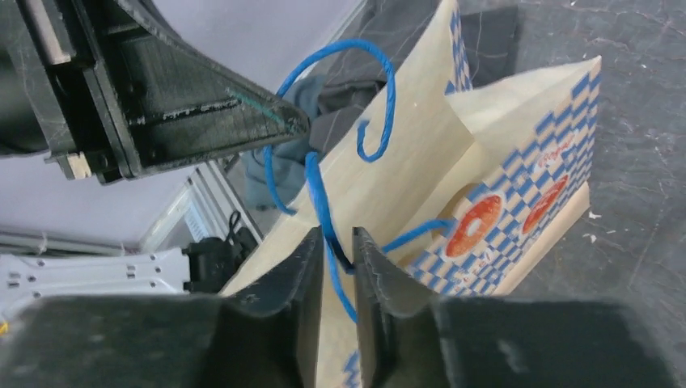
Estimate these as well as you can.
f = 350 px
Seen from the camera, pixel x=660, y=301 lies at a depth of 33 cm.
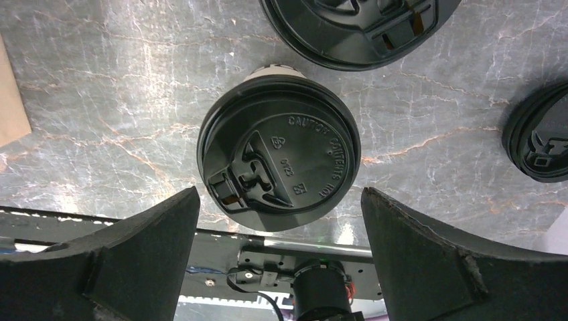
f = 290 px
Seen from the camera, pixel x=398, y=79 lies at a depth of 25 cm.
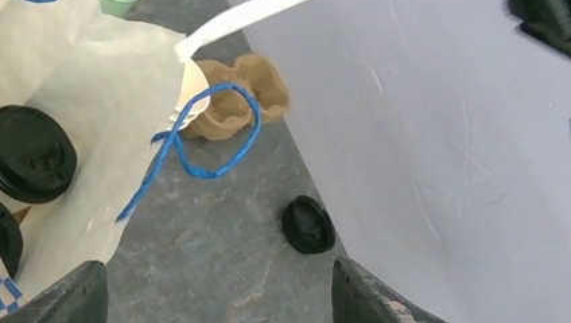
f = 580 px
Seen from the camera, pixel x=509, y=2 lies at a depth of 35 cm.
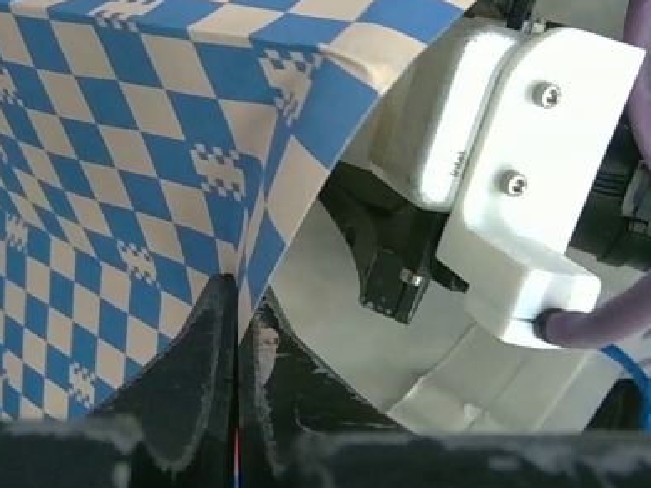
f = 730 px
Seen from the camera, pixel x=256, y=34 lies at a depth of 11 cm.
